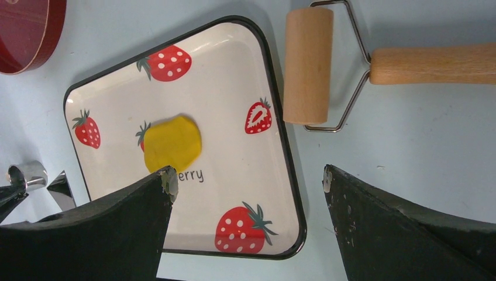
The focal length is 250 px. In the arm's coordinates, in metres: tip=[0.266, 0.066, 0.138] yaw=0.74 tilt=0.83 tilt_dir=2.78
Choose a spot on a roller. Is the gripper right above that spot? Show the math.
Roller: at (462, 64)
Spot straight below the gripper: (303, 140)
Gap right in the picture: about 0.117 m
Gap up in the picture: about 0.066 m
Picture right, in the arm's axes = (cos(yaw), sin(yaw)) = (cos(0.74), sin(0.74)) = (0.738, 0.674)
Picture up, in the arm's axes = (-sin(yaw), cos(yaw)) = (-0.674, 0.738)
Move = gap right * picture right + gap up * picture up = 0.117 * (0.738, 0.674) + 0.066 * (-0.674, 0.738) = (0.042, 0.128) m
Target = tip + move = (0.266, 0.066) + (0.042, 0.128) = (0.308, 0.194) m
Length of the move = sqrt(0.042^2 + 0.128^2) = 0.135 m
Lined up (within 0.02 m)? 0.135 >= 0.02, so no
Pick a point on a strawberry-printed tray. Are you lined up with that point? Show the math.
Strawberry-printed tray: at (179, 109)
Spot straight below the gripper: (303, 140)
Gap right in the picture: about -0.156 m
Gap up in the picture: about 0.028 m
Picture right, in the arm's axes = (cos(yaw), sin(yaw)) = (cos(0.74), sin(0.74)) = (0.738, 0.674)
Picture up, in the arm's axes = (-sin(yaw), cos(yaw)) = (-0.674, 0.738)
Move = gap right * picture right + gap up * picture up = -0.156 * (0.738, 0.674) + 0.028 * (-0.674, 0.738) = (-0.134, -0.084) m
Target = tip + move = (0.266, 0.066) + (-0.134, -0.084) = (0.132, -0.018) m
Length of the move = sqrt((-0.134)^2 + (-0.084)^2) = 0.158 m
Lined up (within 0.02 m)? 0.158 >= 0.02, so no
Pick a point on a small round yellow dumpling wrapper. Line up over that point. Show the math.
Small round yellow dumpling wrapper: at (172, 137)
Spot straight below the gripper: (303, 140)
Gap right in the picture: about -0.167 m
Gap up in the picture: about -0.008 m
Picture right, in the arm's axes = (cos(yaw), sin(yaw)) = (cos(0.74), sin(0.74)) = (0.738, 0.674)
Picture up, in the arm's axes = (-sin(yaw), cos(yaw)) = (-0.674, 0.738)
Move = gap right * picture right + gap up * picture up = -0.167 * (0.738, 0.674) + (-0.008) * (-0.674, 0.738) = (-0.118, -0.118) m
Target = tip + move = (0.266, 0.066) + (-0.118, -0.118) = (0.148, -0.052) m
Length of the move = sqrt((-0.118)^2 + (-0.118)^2) = 0.167 m
Lined up already (within 0.02 m)? 0.167 >= 0.02, so no
